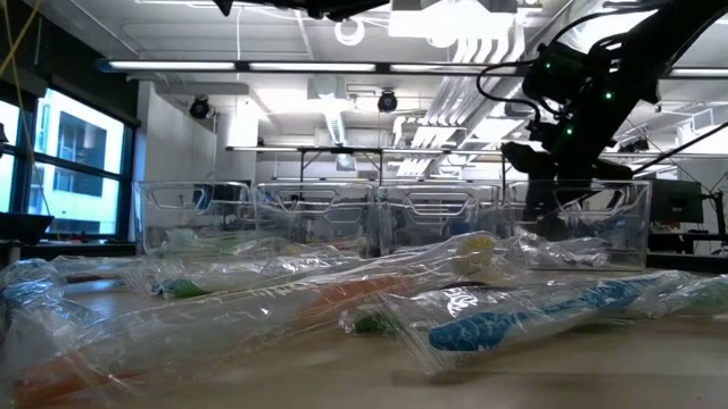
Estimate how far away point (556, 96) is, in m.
0.49
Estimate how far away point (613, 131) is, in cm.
47.0
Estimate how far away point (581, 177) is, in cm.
53.2
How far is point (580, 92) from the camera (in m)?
0.49
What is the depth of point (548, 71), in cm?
48.5
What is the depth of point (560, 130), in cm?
51.7
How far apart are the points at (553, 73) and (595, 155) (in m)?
0.12
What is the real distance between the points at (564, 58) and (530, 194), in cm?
19.1
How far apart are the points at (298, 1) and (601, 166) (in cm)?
46.3
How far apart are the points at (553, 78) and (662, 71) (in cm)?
12.2
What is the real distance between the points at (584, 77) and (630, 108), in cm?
6.6
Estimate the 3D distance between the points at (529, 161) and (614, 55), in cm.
15.3
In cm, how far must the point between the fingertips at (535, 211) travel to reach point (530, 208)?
2.3
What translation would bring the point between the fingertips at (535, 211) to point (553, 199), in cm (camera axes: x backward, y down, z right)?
1.5, -1.9, 2.1
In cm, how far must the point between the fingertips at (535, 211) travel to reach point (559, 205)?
3.6
